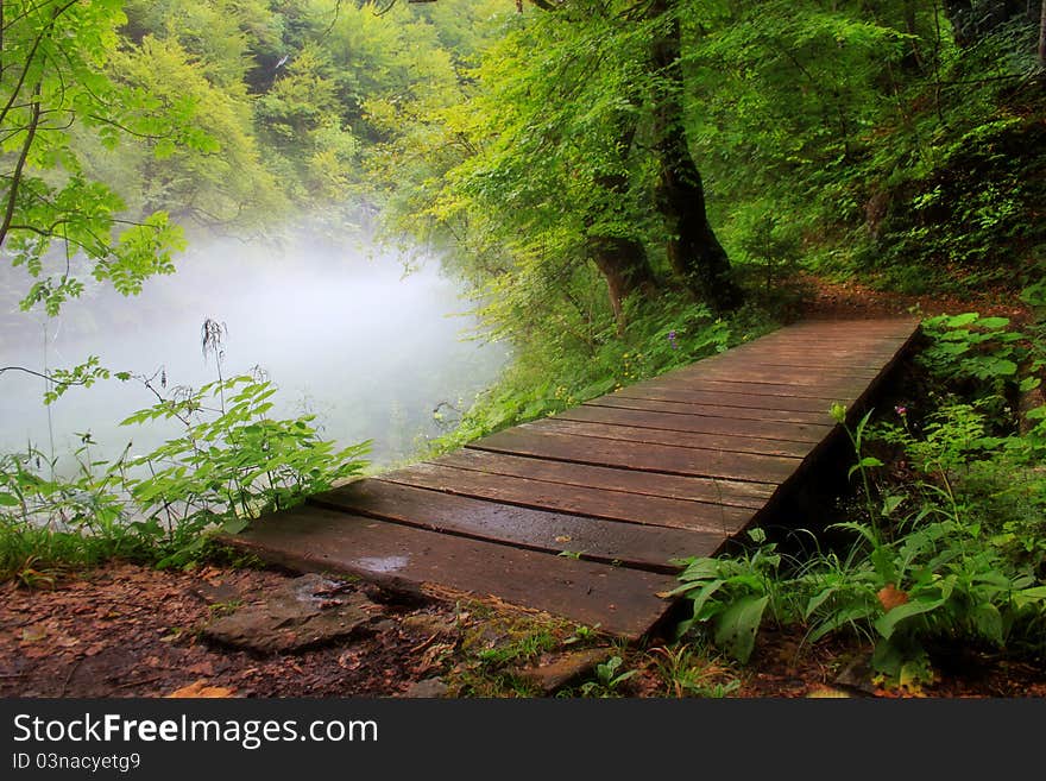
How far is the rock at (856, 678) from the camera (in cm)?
124.5
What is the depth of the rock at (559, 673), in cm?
130.1
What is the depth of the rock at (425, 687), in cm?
126.5
